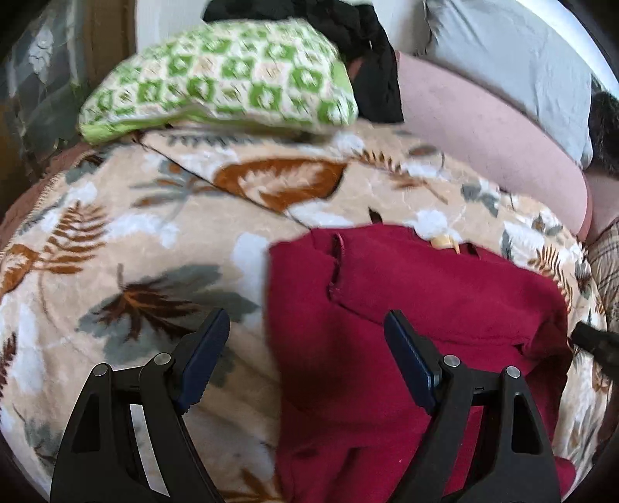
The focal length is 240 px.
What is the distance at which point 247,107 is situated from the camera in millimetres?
272

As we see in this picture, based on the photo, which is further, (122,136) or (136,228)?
(122,136)

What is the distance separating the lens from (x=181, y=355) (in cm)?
7.2

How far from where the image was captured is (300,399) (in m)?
0.131

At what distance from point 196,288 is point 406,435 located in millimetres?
197

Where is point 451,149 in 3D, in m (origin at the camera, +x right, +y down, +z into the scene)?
(0.269, -0.193, 0.352)

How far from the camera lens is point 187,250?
206 millimetres

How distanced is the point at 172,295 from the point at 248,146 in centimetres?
22.2

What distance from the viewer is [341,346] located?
0.150 m

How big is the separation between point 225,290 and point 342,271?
95 mm

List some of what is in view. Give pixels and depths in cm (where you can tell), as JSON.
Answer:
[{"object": "green-and-white checked pillow", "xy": [221, 81], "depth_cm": 24.5}, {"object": "small tan tag", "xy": [443, 242], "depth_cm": 23.5}, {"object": "leaf-print blanket", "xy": [128, 248], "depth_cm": 19.6}, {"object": "long pink bolster", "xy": [488, 136], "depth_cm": 31.8}, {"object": "dark red garment", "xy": [418, 310], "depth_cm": 16.2}, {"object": "grey pillow", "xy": [515, 66]}]

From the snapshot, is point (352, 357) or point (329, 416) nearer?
point (329, 416)

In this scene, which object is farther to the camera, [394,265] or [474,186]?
[474,186]

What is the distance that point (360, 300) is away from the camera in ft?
0.542

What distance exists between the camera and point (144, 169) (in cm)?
27.7

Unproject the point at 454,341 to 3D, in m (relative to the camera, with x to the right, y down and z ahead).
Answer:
(0.116, 0.069, 0.152)

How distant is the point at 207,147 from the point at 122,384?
1.020 feet

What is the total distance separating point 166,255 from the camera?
0.652ft
